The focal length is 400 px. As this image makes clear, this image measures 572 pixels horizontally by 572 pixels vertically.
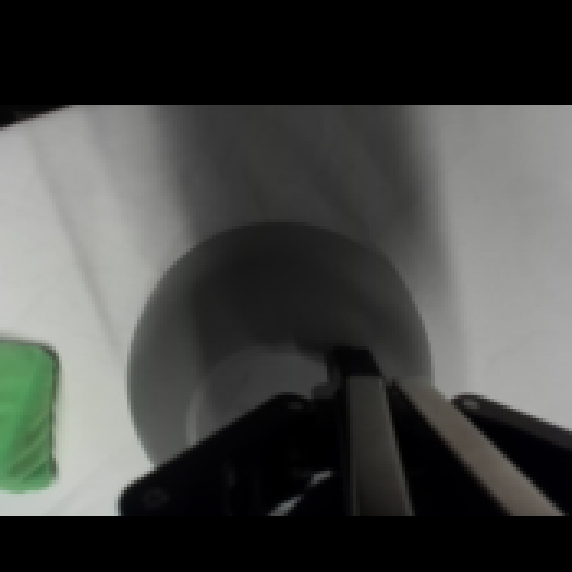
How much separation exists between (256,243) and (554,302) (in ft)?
0.569

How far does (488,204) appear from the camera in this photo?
0.719ft

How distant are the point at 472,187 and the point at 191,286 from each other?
0.156 m

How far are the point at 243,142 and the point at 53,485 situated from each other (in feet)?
0.818

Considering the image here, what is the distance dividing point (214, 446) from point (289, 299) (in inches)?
3.53

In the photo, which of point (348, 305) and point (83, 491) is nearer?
point (348, 305)

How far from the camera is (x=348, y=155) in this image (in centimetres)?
21.3

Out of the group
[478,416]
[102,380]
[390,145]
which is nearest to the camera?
[478,416]

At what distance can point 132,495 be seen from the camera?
0.079 meters

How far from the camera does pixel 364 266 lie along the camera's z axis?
204 millimetres

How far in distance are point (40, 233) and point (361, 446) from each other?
0.213 metres

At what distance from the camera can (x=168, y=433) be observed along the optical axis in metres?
0.177

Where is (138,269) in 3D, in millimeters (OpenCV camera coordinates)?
(-83, -9, 223)

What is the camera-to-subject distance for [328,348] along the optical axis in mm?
164

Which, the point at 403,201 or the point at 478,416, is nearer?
the point at 478,416

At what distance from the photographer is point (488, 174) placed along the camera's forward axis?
0.216 metres

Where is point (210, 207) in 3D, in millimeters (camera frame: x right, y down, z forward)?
(-41, -42, 217)

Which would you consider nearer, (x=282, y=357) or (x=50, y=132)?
(x=282, y=357)

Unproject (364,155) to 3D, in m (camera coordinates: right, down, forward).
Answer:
(0.041, -0.068, 0.214)

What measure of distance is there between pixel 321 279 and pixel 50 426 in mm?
194

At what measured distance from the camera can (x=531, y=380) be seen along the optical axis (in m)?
0.240

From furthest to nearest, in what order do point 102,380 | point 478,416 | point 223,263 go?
point 102,380 > point 223,263 > point 478,416

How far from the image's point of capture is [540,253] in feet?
0.737
